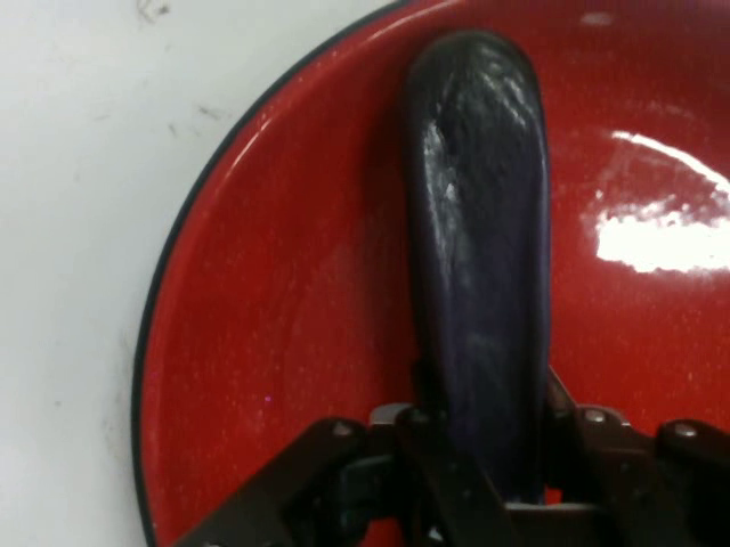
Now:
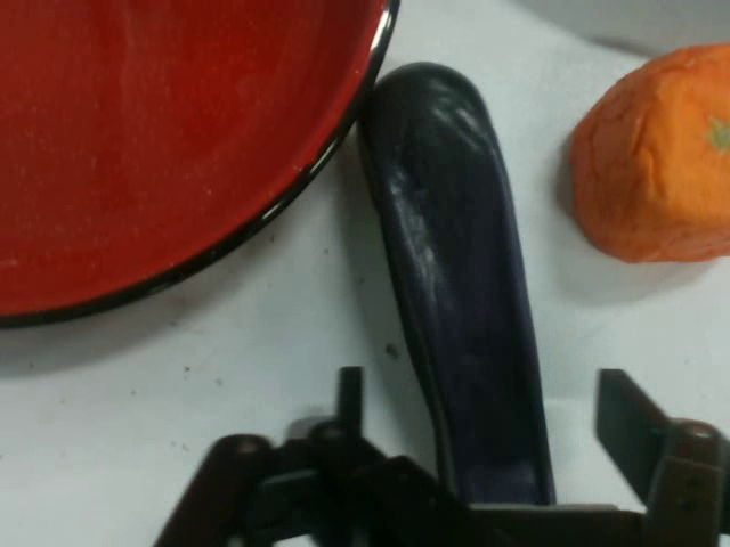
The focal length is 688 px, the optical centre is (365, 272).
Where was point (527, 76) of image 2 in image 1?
out of view
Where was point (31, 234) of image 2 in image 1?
out of view
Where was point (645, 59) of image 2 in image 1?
out of view
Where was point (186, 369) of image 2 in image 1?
out of view
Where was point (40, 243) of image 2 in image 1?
out of view
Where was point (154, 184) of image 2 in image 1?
out of view
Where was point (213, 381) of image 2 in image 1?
out of view
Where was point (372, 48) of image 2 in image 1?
out of view
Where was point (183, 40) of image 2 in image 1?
out of view
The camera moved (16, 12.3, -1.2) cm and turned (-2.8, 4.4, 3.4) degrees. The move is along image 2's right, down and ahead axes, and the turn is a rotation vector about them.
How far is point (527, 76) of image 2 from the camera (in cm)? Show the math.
Same point in image 1: out of view, so can't triangulate
Depth by eye: about 23.5 cm
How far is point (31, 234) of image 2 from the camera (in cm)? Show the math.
Same point in image 1: out of view, so can't triangulate
Depth by eye: about 22.2 cm
